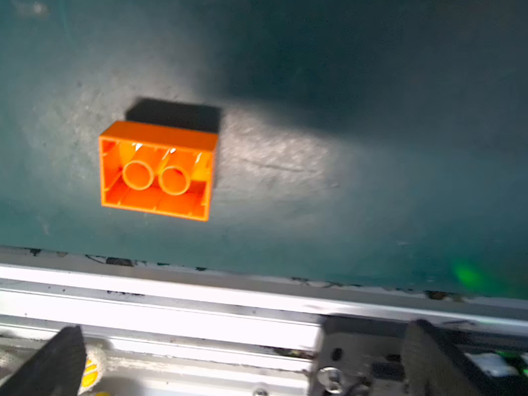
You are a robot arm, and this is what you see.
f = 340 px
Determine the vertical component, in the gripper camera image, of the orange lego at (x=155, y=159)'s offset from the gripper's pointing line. The orange lego at (x=155, y=159) is 1.9 cm up.
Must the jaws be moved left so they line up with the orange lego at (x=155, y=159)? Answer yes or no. yes
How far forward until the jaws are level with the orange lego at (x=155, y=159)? About 6.9 cm.
